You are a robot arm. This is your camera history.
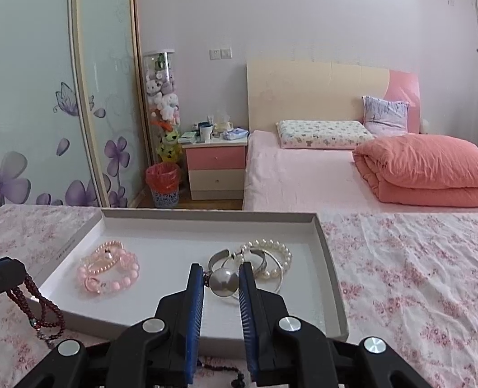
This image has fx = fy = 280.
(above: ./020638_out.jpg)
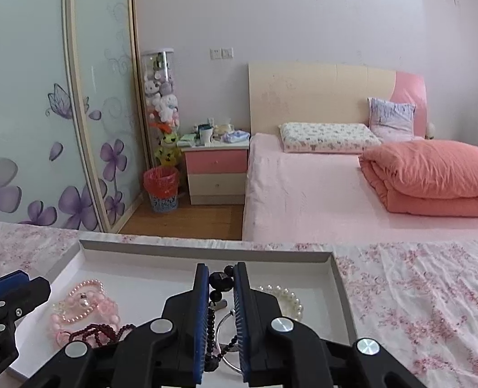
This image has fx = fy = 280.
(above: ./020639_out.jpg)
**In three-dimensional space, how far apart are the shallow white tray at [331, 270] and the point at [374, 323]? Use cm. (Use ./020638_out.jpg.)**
7.4 cm.

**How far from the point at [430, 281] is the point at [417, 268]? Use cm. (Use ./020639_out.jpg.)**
2.9 cm.

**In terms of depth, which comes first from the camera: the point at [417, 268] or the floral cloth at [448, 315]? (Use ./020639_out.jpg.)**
The floral cloth at [448, 315].

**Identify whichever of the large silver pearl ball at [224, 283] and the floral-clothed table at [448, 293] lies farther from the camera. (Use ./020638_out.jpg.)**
The floral-clothed table.

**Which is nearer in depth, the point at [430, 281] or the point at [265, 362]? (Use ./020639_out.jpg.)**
The point at [265, 362].

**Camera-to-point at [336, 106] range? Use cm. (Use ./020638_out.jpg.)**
203.7 cm.

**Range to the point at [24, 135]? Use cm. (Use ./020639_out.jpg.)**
93.8 cm.

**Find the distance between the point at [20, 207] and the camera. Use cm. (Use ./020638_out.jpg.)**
50.1 cm.

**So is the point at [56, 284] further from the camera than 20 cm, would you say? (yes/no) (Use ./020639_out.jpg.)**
Yes.

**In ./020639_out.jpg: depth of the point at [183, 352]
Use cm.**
6.7 cm.

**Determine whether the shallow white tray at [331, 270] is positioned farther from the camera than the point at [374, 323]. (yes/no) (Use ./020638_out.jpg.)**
Yes.

